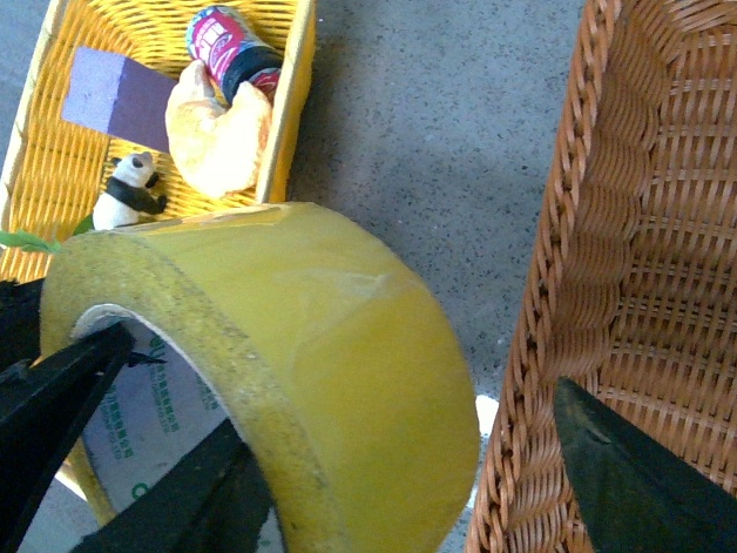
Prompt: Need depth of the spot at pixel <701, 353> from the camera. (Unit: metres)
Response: Roughly 0.209 m from the viewpoint.

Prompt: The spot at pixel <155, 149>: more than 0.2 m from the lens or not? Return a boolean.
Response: True

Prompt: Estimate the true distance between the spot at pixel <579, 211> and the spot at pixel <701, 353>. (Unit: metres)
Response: Around 0.089 m, point to point.

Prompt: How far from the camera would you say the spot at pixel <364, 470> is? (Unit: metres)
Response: Around 0.077 m.

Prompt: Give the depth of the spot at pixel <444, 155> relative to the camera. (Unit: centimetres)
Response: The depth is 29.0 cm.

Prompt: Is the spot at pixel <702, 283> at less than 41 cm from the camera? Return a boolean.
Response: True

